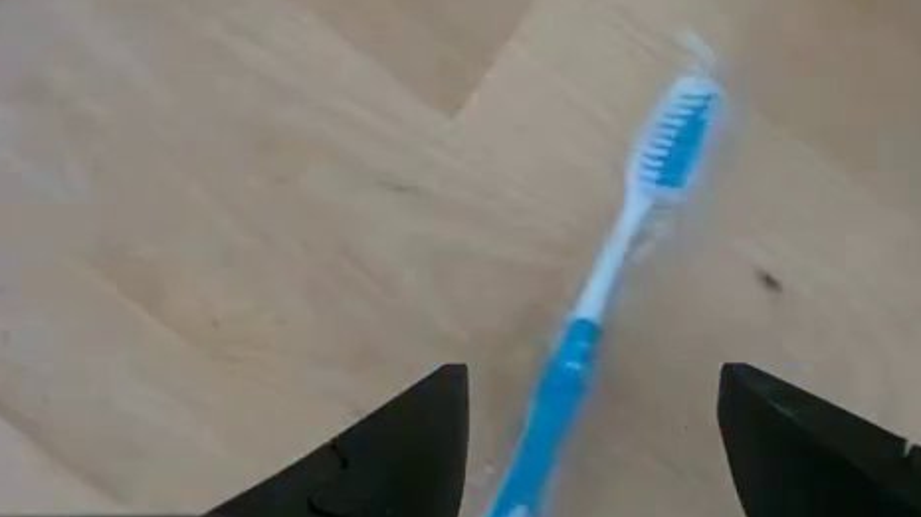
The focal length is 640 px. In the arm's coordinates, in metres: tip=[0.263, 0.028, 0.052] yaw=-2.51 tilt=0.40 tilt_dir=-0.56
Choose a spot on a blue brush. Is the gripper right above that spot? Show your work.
Blue brush: at (593, 323)
Where the gripper would land: (607, 351)
Error right in the picture ~ -0.004 m
Error up in the picture ~ 0.007 m
Picture right, in the arm's axes = (cos(yaw), sin(yaw)) = (cos(-2.51), sin(-2.51)) = (-0.807, -0.590)
Picture up, in the arm's axes = (-sin(yaw), cos(yaw)) = (0.590, -0.807)
Move = error right * picture right + error up * picture up = -0.004 * (-0.807, -0.590) + 0.007 * (0.590, -0.807) = (0.007, -0.003) m
Goal = tip + move = (0.263, 0.028) + (0.007, -0.003) = (0.270, 0.025) m
Distance to move = sqrt(0.007**2 + (-0.003)**2) = 0.008 m
Lined up (within 0.02 m)? 0.008 < 0.02, so yes
